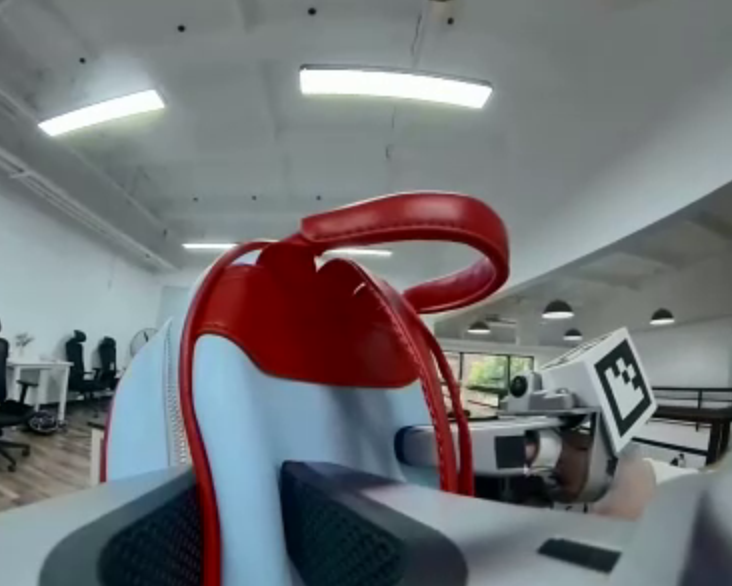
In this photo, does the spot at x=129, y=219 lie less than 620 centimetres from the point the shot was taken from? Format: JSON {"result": true}
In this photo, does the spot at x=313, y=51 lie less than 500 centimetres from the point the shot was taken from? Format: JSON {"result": true}
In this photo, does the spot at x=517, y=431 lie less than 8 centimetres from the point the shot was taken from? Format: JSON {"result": false}
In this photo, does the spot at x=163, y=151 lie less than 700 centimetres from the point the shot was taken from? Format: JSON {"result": true}
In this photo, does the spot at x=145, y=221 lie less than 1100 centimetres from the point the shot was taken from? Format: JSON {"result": true}
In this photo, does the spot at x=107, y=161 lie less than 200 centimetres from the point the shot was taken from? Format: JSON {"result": false}
